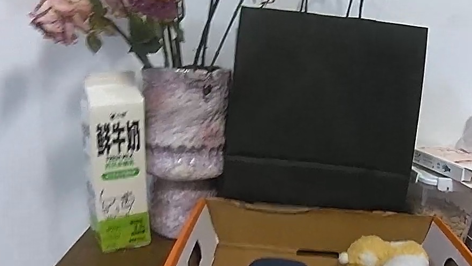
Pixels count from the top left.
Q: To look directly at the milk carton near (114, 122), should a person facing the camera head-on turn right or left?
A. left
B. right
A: B
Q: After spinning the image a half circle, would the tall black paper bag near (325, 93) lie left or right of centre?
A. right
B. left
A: B
